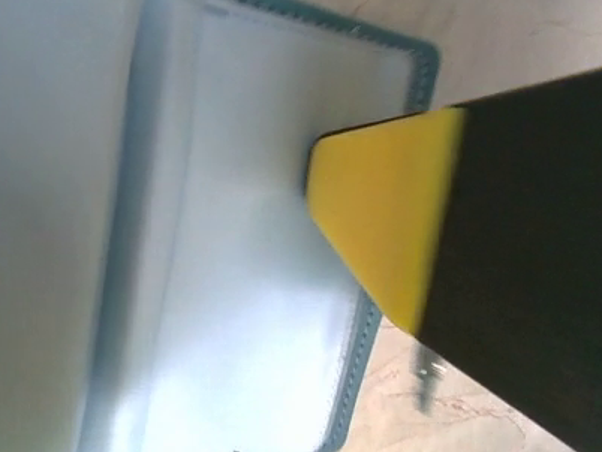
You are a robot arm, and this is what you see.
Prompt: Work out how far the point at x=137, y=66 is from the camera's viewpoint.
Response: about 95 millimetres

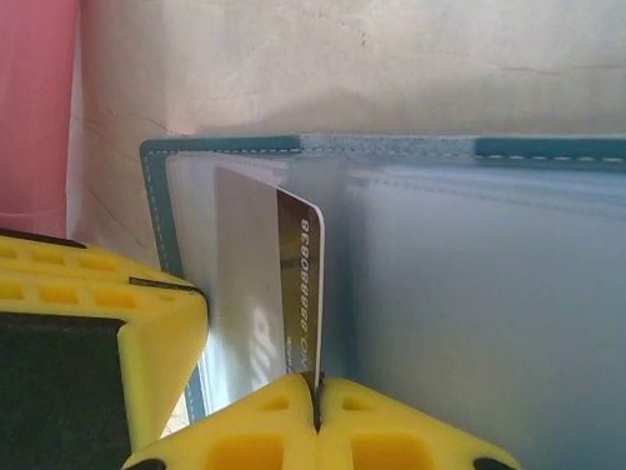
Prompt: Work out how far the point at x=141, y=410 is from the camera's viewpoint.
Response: about 107 millimetres

